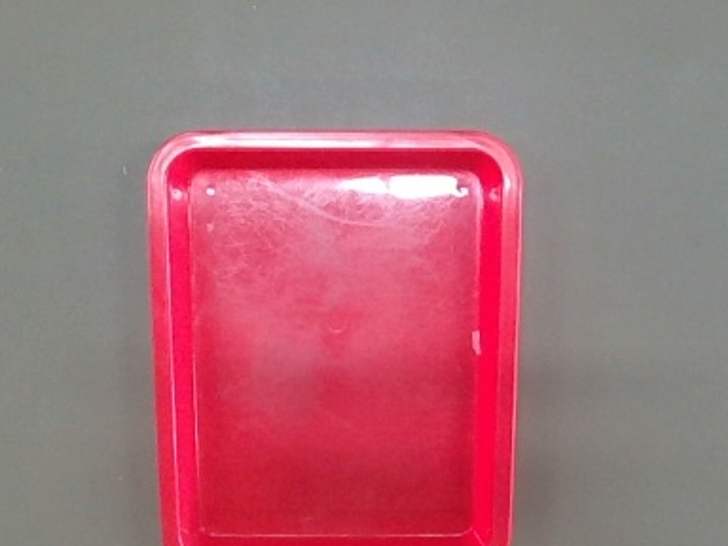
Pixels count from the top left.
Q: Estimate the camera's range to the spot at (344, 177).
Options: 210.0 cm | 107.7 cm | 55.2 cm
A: 55.2 cm
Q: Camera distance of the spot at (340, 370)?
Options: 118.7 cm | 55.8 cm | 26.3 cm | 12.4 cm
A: 55.8 cm
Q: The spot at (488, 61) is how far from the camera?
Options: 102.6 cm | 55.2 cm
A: 55.2 cm
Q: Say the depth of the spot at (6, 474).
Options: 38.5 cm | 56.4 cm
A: 56.4 cm
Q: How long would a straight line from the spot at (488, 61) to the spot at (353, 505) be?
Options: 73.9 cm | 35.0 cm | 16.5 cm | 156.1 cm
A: 35.0 cm
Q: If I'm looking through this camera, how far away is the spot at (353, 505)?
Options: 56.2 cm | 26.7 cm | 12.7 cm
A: 56.2 cm
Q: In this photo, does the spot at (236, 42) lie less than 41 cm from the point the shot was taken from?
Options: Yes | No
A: No
